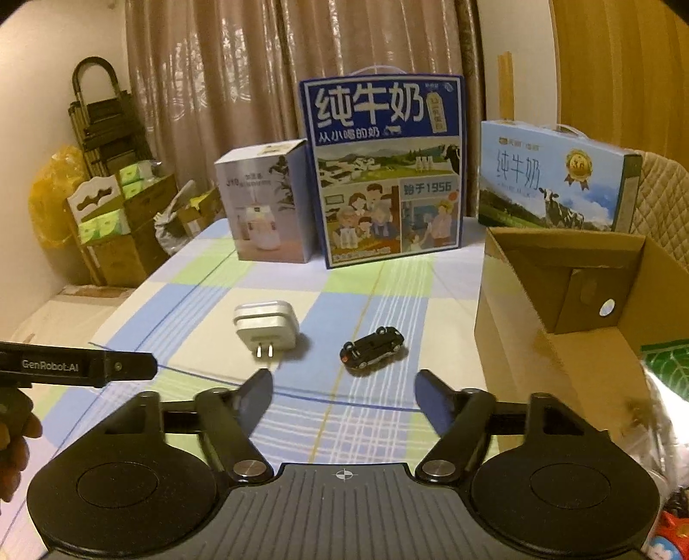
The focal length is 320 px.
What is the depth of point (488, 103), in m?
1.012
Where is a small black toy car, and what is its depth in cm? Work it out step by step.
Pixel: (360, 354)
Edges: (342, 361), (400, 333)
Span in the image = sqrt((400 - 342)^2 + (361 - 333)^2) = 64 px
Real span: about 6.5 cm
Distance from the camera = focal length * real span / span in the image = 320 * 6.5 / 64 = 32.5 cm
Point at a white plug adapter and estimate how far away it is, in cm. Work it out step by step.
Pixel: (269, 325)
Edges: (236, 333), (298, 326)
Span in the image = sqrt((298 - 236)^2 + (333 - 326)^2) = 62 px
Real span: about 6.5 cm
Distance from the camera = focal length * real span / span in the image = 320 * 6.5 / 62 = 33.5 cm
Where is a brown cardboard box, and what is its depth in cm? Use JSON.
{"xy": [541, 333], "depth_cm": 15.1}
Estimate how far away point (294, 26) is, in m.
1.028
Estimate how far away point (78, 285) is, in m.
1.185
